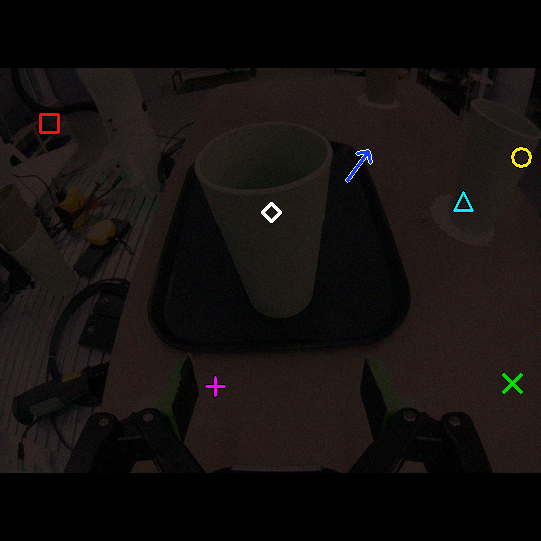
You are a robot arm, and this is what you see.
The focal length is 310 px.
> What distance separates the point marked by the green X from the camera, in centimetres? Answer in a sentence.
The estimated depth of the point marked by the green X from the camera is 21.9 cm.
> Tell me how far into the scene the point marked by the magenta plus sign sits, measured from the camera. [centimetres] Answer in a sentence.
The point marked by the magenta plus sign lies at roughly 25.9 cm from the camera.
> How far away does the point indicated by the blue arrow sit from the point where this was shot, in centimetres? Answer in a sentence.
From the viewpoint of this photo, the point indicated by the blue arrow is 45.1 cm away.
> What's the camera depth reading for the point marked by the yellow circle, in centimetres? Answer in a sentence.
In camera coordinates, the point marked by the yellow circle has a depth of 21.6 cm.
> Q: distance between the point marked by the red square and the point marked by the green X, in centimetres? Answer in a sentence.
Measured point to point, the point marked by the red square and the point marked by the green X are 387.4 cm apart.
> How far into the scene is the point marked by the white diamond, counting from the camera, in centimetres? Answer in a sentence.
From the viewpoint of this photo, the point marked by the white diamond is 16.9 cm away.
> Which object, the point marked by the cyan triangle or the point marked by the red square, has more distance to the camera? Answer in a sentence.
Ranking the point marked by the cyan triangle and the point marked by the red square by depth, the farther comes out as the point marked by the red square.
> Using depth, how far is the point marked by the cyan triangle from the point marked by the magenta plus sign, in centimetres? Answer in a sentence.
The point marked by the magenta plus sign lies at a distance from the point marked by the cyan triangle of about 34.1 cm.
